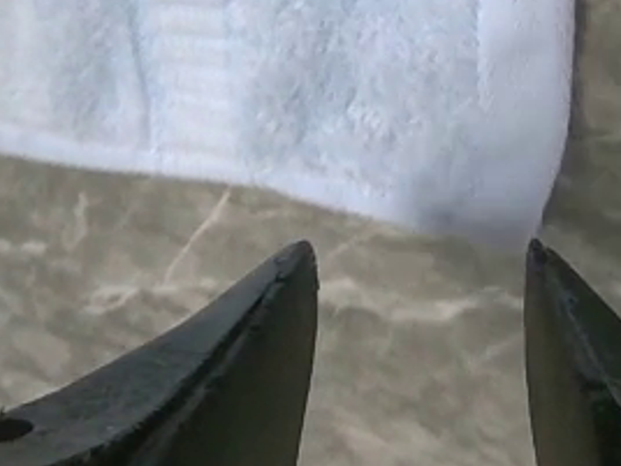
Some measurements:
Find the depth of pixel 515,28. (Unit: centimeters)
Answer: approx. 14.1 cm
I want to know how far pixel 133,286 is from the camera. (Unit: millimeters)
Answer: approx. 225 mm
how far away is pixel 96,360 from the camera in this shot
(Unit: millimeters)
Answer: approx. 250 mm
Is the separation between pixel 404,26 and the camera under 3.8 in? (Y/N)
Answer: N
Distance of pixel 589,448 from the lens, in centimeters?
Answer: approx. 8.0 cm
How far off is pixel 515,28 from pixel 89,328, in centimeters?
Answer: approx. 14.5 cm
